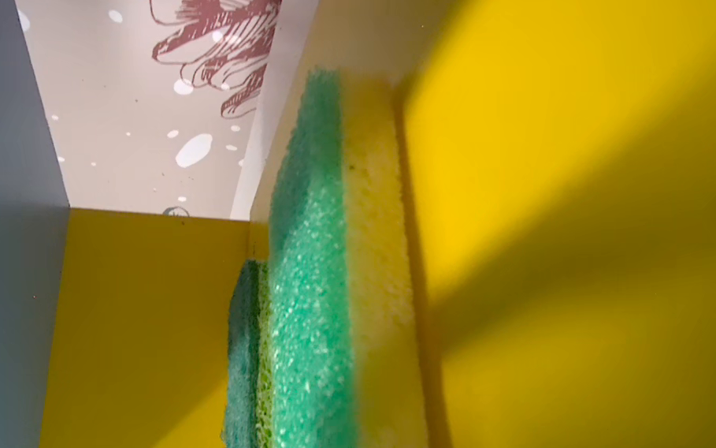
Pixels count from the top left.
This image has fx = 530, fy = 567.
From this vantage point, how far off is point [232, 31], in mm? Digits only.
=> 452
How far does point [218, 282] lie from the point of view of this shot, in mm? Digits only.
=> 356
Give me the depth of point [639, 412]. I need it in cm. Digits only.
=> 6.5
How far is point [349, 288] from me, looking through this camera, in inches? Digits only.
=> 4.6
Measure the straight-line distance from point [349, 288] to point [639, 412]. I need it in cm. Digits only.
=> 6.4
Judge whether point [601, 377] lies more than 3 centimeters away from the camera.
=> Yes.
